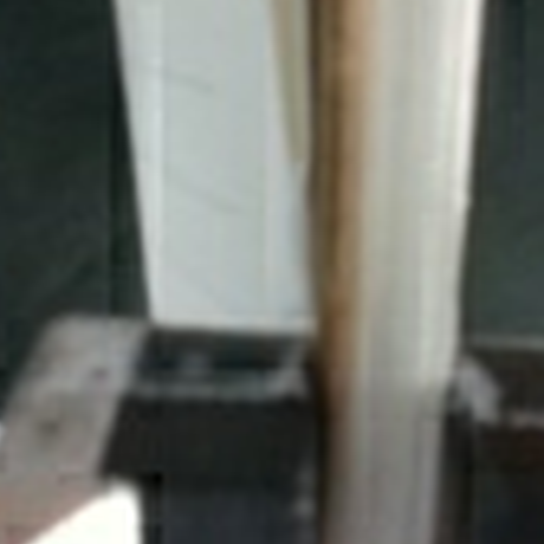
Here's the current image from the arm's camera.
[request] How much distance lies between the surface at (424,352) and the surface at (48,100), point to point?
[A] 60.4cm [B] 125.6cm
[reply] A
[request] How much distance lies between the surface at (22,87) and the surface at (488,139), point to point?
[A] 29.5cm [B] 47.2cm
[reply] A
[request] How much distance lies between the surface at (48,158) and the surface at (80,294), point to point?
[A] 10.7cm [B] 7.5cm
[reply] A
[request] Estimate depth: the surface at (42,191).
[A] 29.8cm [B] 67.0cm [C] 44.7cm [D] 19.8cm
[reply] B
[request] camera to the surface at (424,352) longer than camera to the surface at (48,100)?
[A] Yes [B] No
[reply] B
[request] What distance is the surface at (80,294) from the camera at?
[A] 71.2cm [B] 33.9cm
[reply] A
